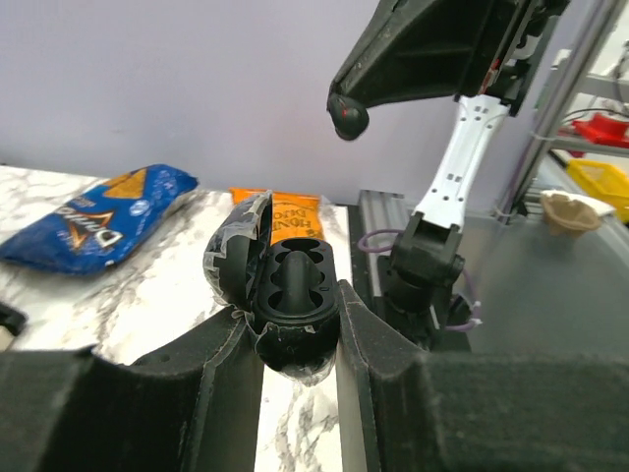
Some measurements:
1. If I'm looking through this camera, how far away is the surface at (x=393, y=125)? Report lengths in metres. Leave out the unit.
0.708
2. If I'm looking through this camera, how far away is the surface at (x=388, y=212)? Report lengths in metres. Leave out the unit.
0.760
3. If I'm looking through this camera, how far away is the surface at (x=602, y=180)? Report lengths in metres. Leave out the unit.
2.380
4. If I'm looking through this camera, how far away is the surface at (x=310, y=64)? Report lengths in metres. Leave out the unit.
0.644
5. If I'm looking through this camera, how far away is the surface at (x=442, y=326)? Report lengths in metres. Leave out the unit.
0.546
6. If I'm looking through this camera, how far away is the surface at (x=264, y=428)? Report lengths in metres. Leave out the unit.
0.409
